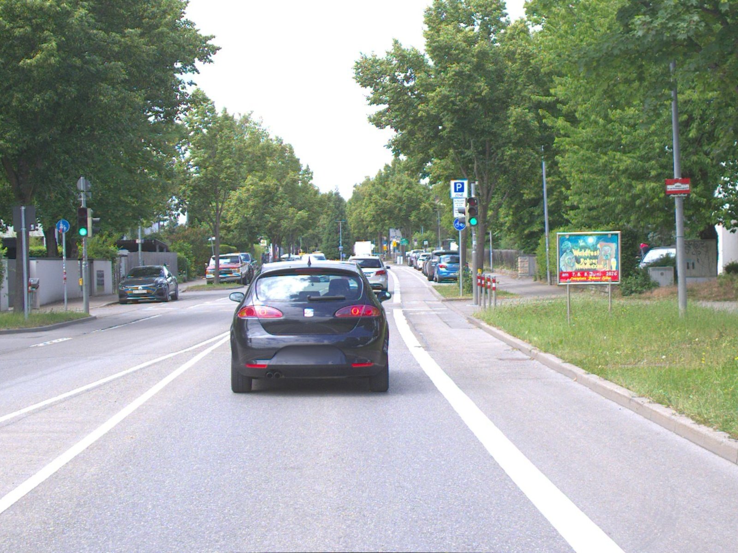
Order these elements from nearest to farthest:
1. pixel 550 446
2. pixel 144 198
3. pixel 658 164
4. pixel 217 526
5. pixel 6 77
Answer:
pixel 217 526
pixel 550 446
pixel 6 77
pixel 658 164
pixel 144 198

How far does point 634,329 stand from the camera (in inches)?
973

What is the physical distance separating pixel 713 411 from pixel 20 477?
596 centimetres

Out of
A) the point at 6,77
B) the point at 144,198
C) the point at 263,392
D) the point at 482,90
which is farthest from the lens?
the point at 144,198

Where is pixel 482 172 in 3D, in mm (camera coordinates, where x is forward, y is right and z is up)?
(55029, 3941, 3602)

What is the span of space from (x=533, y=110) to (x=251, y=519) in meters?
43.3

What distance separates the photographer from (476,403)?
15.8m

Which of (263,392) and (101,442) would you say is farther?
(263,392)

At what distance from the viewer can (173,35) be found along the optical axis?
1497 inches

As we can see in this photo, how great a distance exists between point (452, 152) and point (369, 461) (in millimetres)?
45135

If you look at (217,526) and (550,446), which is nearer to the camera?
(217,526)

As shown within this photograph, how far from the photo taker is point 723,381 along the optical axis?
1588 centimetres

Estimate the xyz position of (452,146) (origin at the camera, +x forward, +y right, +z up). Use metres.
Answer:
(55.76, 2.93, 4.56)

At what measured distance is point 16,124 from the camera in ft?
119

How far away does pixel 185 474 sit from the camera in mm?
10838

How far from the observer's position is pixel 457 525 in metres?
8.85

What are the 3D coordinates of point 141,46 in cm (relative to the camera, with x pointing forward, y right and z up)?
(3762, -543, 544)

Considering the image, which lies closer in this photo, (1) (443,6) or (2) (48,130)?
(2) (48,130)

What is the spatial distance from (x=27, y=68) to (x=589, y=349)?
20677mm

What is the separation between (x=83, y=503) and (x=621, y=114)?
123 feet

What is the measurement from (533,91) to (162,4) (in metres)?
19.4

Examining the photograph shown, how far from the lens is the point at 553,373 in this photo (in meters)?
19.9

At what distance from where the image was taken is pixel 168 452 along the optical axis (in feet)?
38.9
